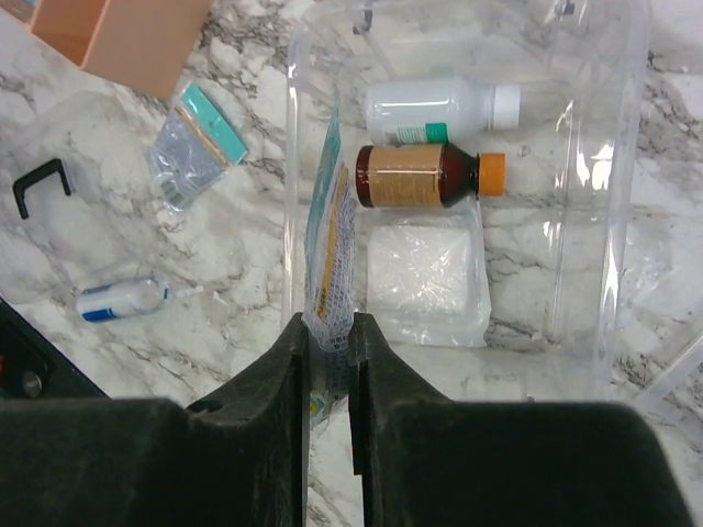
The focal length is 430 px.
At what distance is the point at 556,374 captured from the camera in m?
0.310

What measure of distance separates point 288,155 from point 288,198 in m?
0.036

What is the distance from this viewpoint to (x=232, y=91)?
0.376 m

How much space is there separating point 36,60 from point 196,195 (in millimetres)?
248

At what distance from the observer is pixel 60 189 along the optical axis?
0.454m

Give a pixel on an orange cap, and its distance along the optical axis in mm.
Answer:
(492,175), 279 mm

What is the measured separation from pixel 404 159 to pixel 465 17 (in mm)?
120

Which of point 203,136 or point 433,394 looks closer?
point 433,394

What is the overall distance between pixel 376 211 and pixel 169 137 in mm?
198

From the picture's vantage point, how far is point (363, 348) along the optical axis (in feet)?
0.346

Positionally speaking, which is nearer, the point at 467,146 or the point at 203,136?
the point at 467,146

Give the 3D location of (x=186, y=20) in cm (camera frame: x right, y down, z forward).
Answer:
(-14.2, -20.9, 36.4)

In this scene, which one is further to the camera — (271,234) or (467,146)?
(271,234)

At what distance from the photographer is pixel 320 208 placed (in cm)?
13.6

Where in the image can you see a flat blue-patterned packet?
(333,231)

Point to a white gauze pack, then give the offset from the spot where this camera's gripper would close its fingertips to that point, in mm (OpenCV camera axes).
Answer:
(423, 281), offset (58, -7, 167)

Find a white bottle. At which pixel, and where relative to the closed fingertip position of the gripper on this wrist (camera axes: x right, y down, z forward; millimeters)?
[439, 105], offset (63, -121, 129)

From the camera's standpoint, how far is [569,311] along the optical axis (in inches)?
11.95

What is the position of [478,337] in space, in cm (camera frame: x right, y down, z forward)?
(9.4, 5.4, 32.6)

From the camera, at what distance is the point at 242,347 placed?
0.397 metres

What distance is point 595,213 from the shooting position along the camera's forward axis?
0.293 meters
